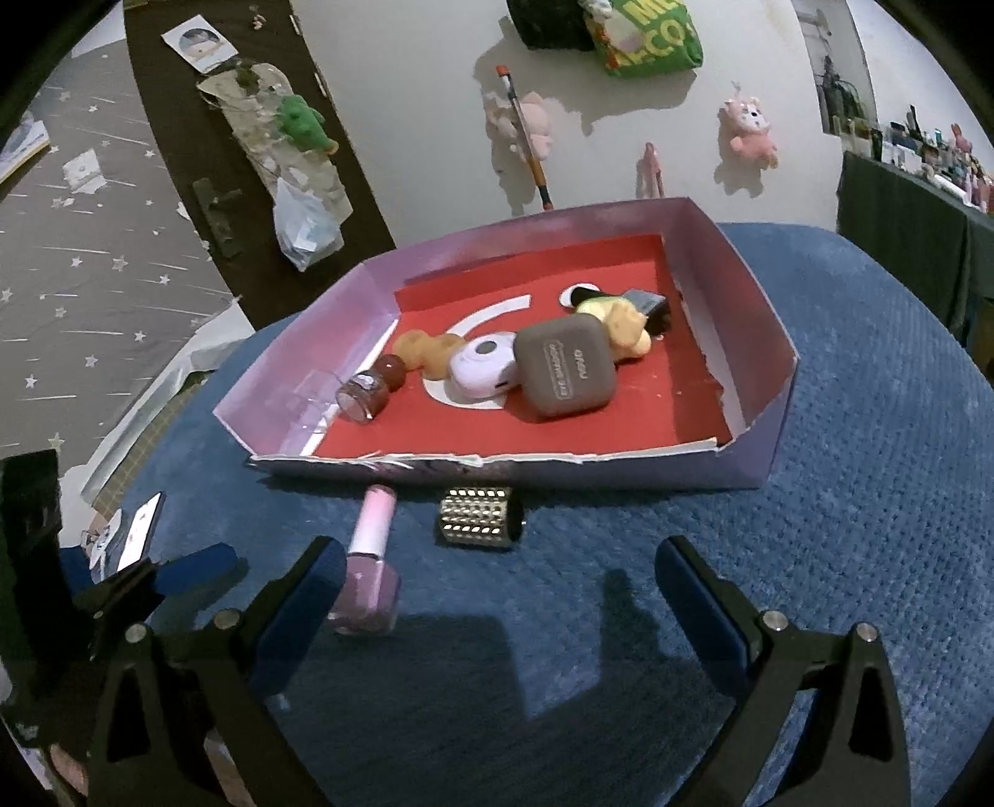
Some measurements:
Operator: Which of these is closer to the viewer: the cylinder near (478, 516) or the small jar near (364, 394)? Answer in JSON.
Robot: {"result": "cylinder"}
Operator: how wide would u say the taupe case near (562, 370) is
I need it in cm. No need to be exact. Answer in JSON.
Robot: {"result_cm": 5}
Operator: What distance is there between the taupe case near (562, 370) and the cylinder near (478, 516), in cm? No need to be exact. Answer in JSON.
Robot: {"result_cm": 8}
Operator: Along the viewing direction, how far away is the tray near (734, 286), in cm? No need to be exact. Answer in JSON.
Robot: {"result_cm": 16}
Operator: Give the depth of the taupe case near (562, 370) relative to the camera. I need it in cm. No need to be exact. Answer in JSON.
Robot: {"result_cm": 19}
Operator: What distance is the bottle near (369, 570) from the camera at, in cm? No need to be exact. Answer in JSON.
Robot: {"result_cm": 15}
